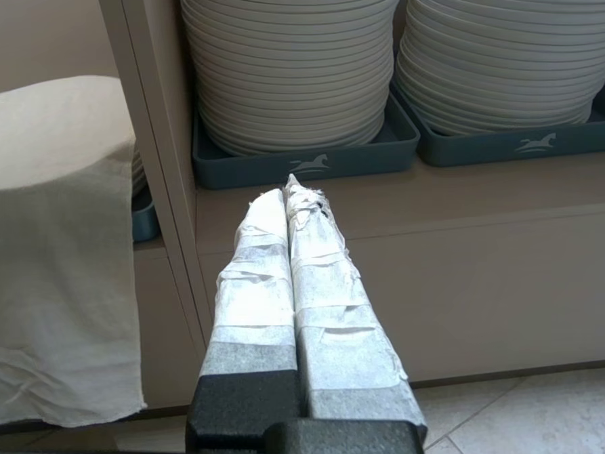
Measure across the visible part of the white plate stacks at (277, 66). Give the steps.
Real span: about 22.3 cm
Endpoints: (194, 66), (393, 66)
Apparent span = 393 - 194 = 199 px
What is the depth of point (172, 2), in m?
0.442
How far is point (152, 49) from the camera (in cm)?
31.3
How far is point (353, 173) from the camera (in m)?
0.503
